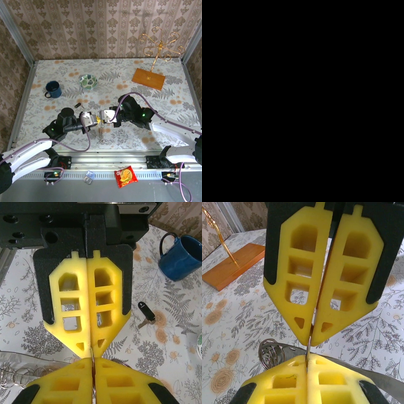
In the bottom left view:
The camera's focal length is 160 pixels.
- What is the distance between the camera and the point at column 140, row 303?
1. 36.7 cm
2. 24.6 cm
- 1
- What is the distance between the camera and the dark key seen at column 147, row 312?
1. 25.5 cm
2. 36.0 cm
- 2
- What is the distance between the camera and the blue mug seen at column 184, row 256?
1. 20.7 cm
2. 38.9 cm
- 2
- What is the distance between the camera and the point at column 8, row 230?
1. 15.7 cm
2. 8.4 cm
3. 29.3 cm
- 2
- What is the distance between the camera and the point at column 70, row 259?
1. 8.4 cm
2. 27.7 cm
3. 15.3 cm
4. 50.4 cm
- 1
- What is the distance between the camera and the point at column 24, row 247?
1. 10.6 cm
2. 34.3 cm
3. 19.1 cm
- 1
